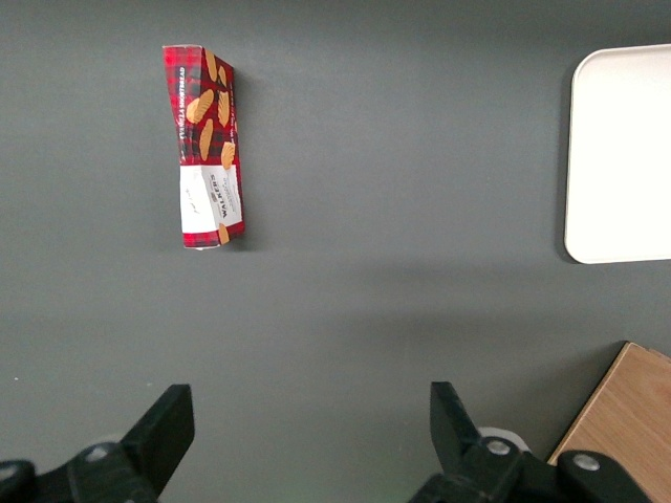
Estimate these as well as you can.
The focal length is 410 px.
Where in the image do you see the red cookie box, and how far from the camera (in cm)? column 207, row 147, 45.9 cm
